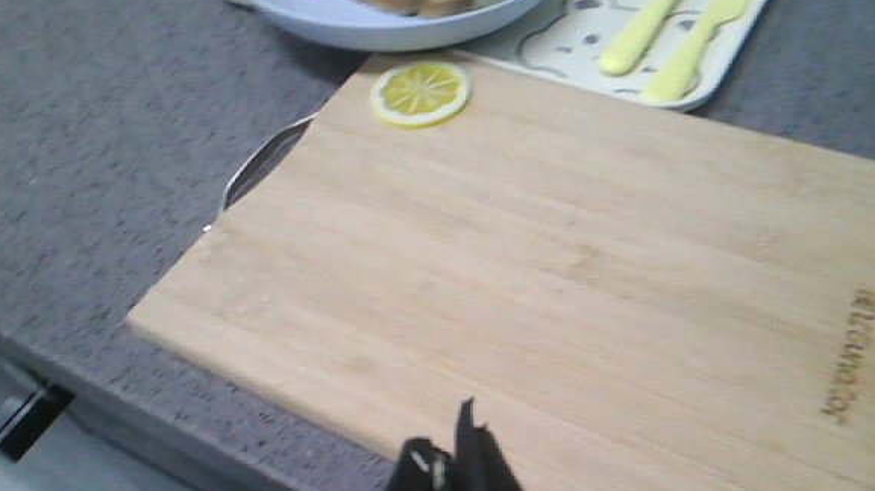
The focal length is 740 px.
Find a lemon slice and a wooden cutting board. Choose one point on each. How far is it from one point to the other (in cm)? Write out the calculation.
Lemon slice: pixel (422, 93), depth ≈ 43.6 cm
Wooden cutting board: pixel (672, 302), depth ≈ 33.5 cm
Offset in the image plane ≈ 16.6 cm
Depth offset = 43.6 - 33.5 = 10.1 cm
Straight-line distance = √(offset in the image plane² + depth offset²) = √(16.6² + 10.1²) = 19.4 cm
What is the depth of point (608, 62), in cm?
45.5
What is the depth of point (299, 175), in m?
0.41
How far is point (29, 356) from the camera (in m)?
0.39
